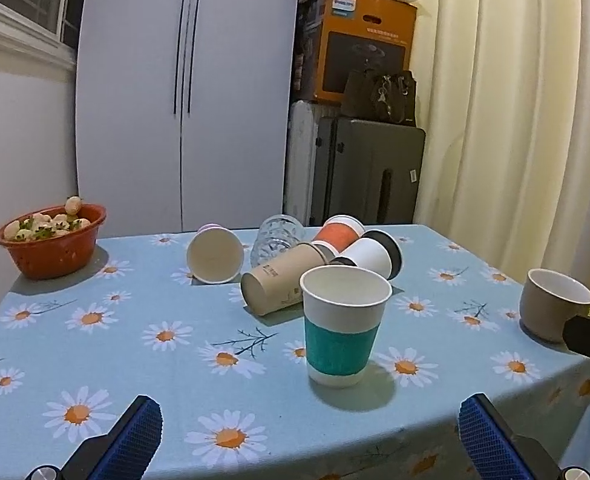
Along the camera's viewing axis, the spot at (344, 144) is 1364 mm out.
In this photo, of the red bowl at (52, 244) and the beige mug at (550, 304), the more distant one is the red bowl.
For the black-banded white cup at (369, 257) versus the brown cup at (275, 287), closer to the camera is the brown cup.
The range from the camera to the pink cup at (216, 255) is 477 mm.
Out of the orange cup at (342, 231) and the daisy tablecloth at (130, 351), the one further from the camera is the orange cup.
